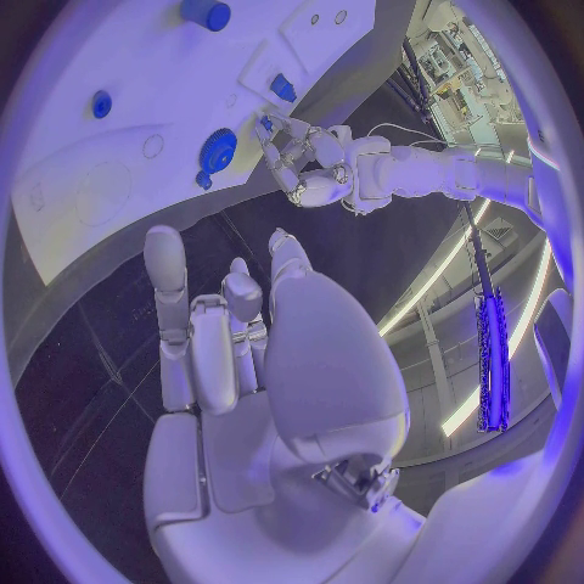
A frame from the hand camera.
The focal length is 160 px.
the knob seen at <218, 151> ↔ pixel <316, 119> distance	34.0 cm
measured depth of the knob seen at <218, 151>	18.2 cm
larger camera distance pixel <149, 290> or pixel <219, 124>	pixel <149, 290>
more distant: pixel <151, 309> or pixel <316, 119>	pixel <151, 309>
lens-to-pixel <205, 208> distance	30.2 cm
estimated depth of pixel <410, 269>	89.9 cm
